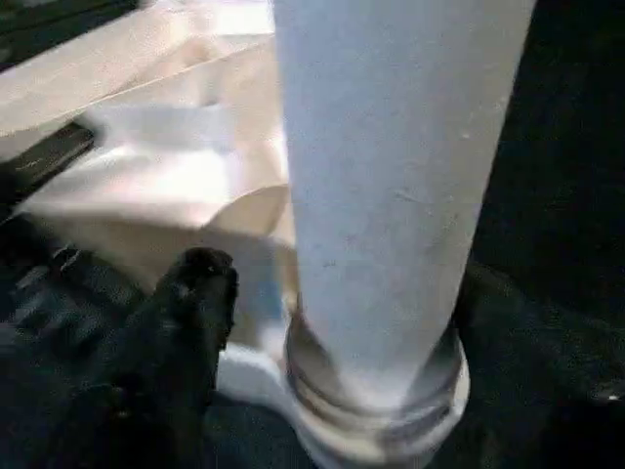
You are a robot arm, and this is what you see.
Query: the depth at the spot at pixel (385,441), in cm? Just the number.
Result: 8
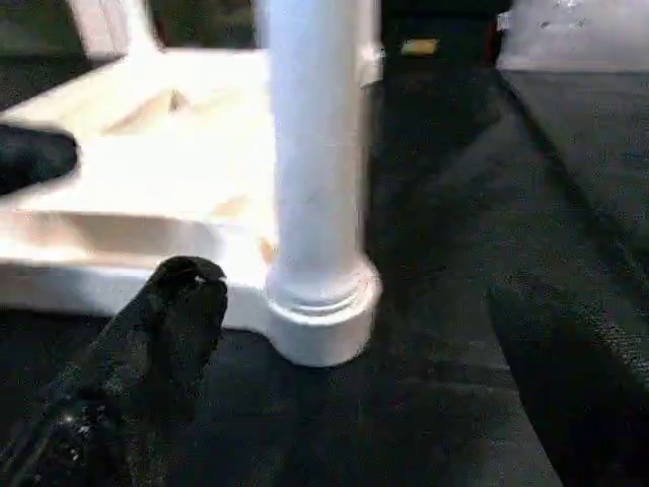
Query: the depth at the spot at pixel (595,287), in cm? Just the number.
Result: 26
